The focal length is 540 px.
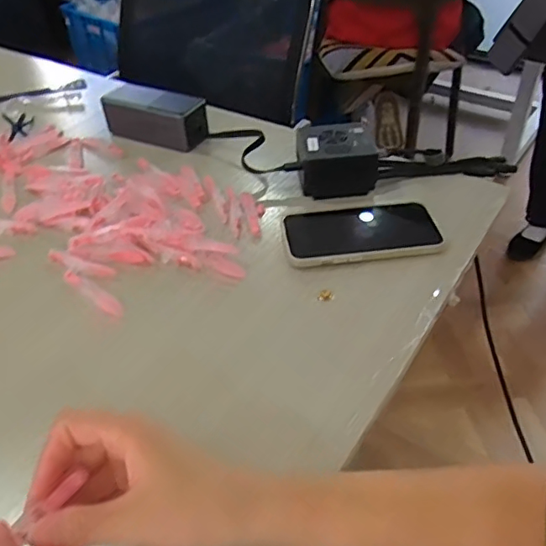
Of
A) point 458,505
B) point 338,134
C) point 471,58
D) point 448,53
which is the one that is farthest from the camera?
point 471,58

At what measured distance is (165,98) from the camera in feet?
2.104

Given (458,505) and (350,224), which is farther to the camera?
(350,224)

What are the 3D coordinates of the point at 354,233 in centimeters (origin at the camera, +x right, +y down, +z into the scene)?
(7.8, -3.7, 51.5)

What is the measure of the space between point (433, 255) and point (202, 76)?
140.4cm

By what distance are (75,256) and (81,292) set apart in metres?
0.042

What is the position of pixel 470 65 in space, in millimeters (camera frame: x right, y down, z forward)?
(731, -765, 2011)

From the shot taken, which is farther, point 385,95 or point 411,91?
point 385,95

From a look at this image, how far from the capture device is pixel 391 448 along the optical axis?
3.542 feet

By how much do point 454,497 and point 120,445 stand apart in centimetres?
19.0

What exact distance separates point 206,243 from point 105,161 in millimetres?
218

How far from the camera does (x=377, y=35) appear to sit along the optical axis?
1.424m

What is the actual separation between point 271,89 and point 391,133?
1.600 ft

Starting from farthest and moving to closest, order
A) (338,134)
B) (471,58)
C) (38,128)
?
(471,58) → (38,128) → (338,134)

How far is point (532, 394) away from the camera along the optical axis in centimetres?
127.9

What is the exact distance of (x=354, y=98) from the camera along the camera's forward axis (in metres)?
1.826

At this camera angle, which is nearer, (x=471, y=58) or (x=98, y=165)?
(x=98, y=165)

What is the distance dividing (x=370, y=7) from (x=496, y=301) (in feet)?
2.712

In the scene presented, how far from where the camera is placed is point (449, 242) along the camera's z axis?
19.47 inches

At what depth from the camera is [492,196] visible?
55.1 cm

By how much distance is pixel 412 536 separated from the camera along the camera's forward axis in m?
0.307

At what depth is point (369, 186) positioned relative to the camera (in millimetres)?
557

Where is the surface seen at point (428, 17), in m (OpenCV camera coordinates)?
(0.386, -0.634, 1.349)
